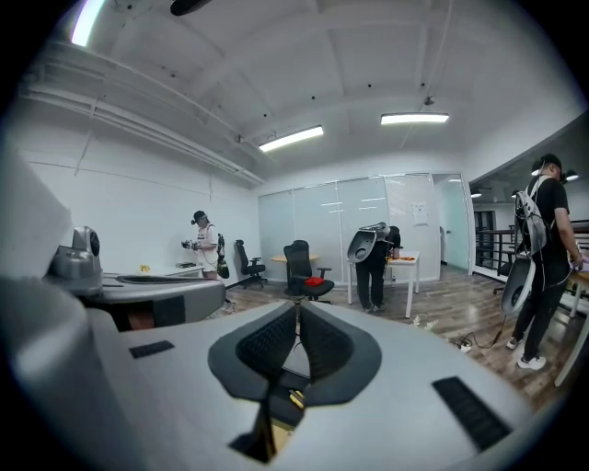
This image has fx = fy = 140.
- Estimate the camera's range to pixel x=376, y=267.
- That's 62.5 inches.
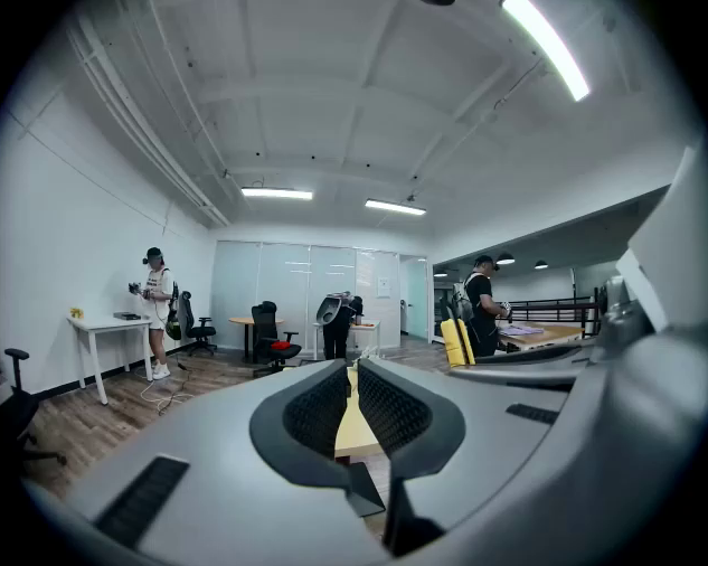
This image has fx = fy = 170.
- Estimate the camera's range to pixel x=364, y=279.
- That's 155.7 inches.
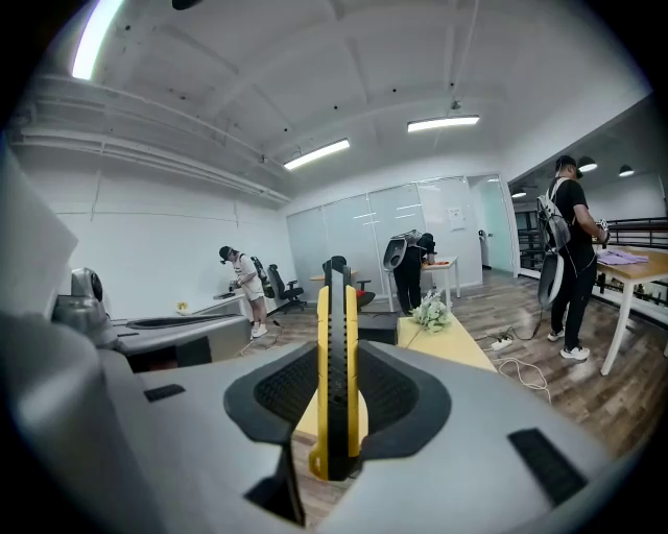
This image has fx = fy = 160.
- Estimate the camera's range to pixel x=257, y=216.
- That's 133.8 inches.
